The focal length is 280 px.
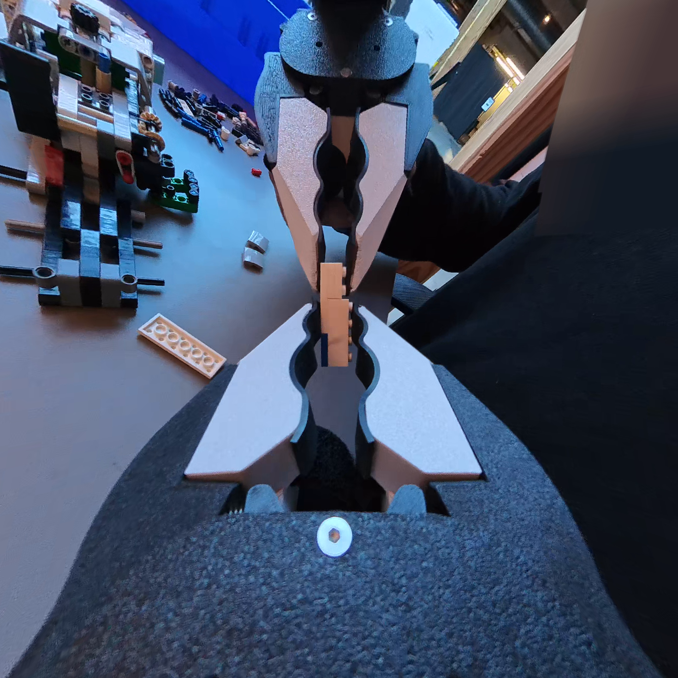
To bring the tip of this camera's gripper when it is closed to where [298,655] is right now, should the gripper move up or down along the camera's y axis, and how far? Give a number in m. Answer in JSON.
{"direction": "down", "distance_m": 0.057}

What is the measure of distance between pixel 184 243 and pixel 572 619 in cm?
25.6

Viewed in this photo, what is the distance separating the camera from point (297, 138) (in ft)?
0.464

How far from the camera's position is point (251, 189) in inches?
11.66

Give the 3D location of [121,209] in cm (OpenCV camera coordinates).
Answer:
(-14.4, -8.6, 18.9)

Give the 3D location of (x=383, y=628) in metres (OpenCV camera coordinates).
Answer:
(0.006, 0.041, 0.040)

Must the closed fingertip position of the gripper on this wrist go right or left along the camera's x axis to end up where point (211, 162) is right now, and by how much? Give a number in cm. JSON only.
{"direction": "left", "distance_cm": 12.6}

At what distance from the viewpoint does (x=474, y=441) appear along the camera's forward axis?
0.071 meters

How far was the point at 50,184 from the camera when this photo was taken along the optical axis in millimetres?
172

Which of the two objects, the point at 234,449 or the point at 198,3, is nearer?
the point at 234,449

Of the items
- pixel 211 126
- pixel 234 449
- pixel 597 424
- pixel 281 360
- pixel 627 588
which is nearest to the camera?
pixel 234 449

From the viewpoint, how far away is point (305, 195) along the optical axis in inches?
5.30

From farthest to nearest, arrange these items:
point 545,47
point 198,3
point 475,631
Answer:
1. point 545,47
2. point 198,3
3. point 475,631

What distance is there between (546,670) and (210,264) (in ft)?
0.793

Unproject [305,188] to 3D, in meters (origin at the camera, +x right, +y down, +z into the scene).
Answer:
(-0.016, -0.072, 0.135)

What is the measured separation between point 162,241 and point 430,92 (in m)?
0.193

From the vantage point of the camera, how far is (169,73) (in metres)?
0.318

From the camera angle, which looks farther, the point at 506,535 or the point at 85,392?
the point at 85,392

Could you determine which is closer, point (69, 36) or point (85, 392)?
point (85, 392)

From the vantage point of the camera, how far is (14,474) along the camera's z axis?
11.3 cm

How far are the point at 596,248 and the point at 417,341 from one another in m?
0.156

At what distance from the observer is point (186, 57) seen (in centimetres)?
35.8

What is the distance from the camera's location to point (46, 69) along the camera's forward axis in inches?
5.30

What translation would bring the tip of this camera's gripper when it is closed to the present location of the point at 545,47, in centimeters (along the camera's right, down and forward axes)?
(311.8, -438.9, 414.5)

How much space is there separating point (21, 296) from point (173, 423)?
140 mm

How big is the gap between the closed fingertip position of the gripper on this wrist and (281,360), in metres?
0.063
